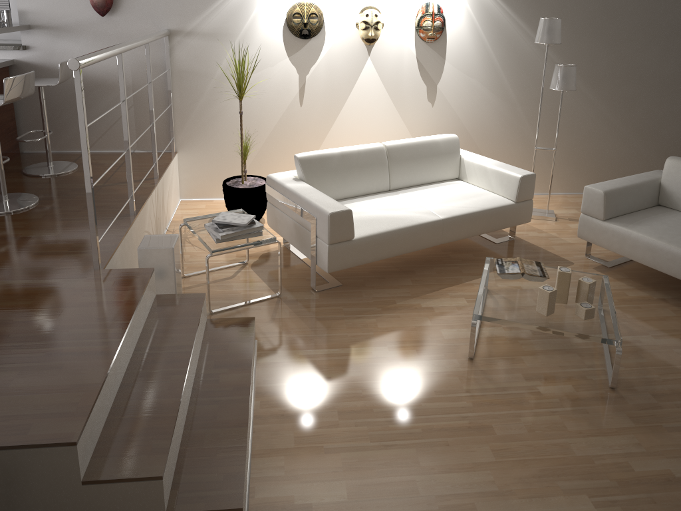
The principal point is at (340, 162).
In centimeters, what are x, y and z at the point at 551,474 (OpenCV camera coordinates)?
(83, 123, 229)

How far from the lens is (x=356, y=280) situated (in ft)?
12.6

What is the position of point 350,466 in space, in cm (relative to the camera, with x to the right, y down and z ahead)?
(4, 121, 231)

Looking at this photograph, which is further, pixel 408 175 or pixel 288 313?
pixel 408 175

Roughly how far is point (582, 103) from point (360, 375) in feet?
12.1

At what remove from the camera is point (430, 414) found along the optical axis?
8.56 feet

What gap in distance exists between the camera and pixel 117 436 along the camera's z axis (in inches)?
80.0

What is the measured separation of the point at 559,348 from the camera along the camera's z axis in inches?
123

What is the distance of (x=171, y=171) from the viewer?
4823 millimetres

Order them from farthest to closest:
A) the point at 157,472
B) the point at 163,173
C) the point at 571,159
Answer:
the point at 571,159, the point at 163,173, the point at 157,472

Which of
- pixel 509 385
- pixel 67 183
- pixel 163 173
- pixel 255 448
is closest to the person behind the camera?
pixel 255 448

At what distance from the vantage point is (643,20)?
5237 mm

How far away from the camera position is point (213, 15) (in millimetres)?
4836

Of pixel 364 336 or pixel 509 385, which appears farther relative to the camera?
pixel 364 336

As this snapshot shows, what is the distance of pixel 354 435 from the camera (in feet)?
8.12

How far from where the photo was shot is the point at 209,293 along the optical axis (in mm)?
3347

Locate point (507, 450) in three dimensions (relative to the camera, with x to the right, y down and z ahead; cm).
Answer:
(69, 119, 241)

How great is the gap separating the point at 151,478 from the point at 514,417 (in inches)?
61.9

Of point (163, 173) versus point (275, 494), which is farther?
point (163, 173)

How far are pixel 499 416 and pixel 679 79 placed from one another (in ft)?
13.8

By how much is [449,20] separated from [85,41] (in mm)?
3068

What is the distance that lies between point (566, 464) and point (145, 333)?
1.87 m

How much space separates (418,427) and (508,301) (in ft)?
2.93
